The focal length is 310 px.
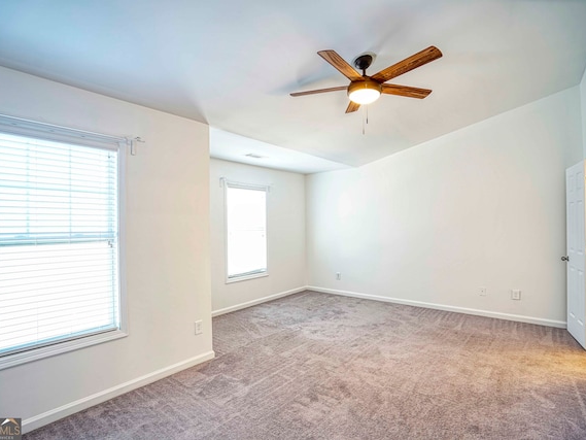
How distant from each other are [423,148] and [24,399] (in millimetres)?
5423

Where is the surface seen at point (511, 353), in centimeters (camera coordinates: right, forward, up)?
(225, 328, -138)

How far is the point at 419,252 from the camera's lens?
16.7ft

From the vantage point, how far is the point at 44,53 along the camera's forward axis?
1.90 m

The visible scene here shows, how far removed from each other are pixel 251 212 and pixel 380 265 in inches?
96.4

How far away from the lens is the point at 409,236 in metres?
5.21

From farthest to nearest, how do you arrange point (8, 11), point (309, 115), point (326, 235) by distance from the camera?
1. point (326, 235)
2. point (309, 115)
3. point (8, 11)

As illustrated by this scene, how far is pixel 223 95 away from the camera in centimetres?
272

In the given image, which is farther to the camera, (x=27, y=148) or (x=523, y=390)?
(x=523, y=390)

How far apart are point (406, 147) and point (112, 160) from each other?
14.0ft

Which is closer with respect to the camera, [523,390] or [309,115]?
[523,390]

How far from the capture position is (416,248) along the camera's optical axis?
5.13 m

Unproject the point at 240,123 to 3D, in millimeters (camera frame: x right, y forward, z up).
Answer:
(-561, 3311, 1031)

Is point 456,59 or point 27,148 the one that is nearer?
point 27,148

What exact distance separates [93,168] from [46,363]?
1.46 meters

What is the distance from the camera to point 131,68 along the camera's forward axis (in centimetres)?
217

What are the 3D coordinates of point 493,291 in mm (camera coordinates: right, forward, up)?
(2828, 4476, -1002)

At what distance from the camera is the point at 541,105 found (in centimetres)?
411

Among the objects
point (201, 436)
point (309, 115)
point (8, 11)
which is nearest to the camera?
point (8, 11)

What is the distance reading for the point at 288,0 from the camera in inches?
71.6

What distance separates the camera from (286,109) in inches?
125

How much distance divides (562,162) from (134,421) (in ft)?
17.5

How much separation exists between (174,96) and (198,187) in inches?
34.4
